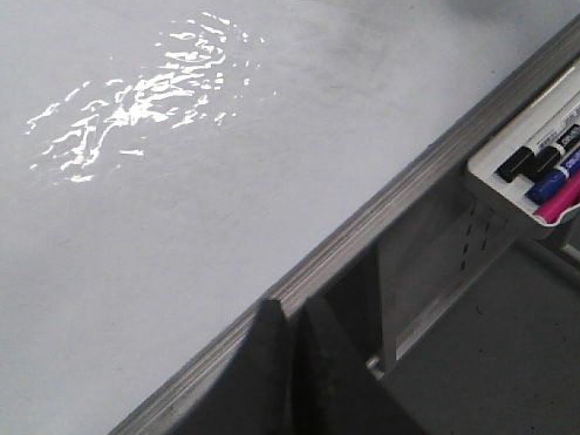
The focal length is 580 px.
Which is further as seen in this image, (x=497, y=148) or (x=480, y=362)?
(x=480, y=362)

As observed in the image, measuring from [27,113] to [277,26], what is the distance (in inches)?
4.62

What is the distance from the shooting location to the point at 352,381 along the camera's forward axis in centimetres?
8.4

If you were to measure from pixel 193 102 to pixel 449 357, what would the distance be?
96.1 centimetres

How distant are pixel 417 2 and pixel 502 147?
0.754 feet

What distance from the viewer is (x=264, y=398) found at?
0.08 metres

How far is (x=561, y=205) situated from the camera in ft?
1.51

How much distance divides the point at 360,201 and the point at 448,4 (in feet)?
0.39

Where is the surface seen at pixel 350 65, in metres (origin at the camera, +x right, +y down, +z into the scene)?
(0.031, -0.078, 0.290)

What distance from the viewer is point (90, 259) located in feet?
0.81

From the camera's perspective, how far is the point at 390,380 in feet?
3.60

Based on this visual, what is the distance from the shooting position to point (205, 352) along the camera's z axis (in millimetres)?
276

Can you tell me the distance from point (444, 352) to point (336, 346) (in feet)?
3.54

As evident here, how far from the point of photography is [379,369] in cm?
65.9

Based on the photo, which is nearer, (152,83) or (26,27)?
(26,27)

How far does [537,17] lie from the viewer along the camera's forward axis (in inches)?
13.25

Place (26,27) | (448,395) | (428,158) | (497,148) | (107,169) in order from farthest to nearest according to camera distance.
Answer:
(448,395) > (497,148) > (428,158) > (107,169) > (26,27)

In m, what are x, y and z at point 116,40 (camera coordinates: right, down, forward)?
(-0.073, -0.075, 0.240)

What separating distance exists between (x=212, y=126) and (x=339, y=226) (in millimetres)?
85

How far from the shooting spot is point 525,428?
101.9 cm

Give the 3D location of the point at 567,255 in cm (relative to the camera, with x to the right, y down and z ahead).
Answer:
(51.8, 6.9, 109.3)

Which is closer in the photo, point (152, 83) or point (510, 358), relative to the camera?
point (152, 83)

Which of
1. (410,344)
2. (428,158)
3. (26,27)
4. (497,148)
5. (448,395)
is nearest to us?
(26,27)
